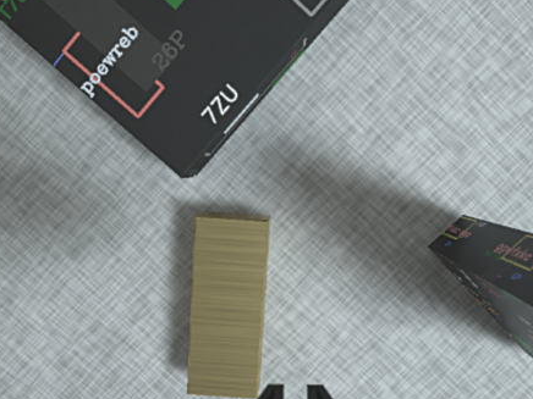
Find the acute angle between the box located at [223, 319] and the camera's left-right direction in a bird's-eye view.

86°

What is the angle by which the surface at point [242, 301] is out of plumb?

90°

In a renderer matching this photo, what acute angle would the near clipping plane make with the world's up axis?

85°

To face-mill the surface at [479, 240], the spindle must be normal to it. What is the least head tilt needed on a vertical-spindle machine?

90°

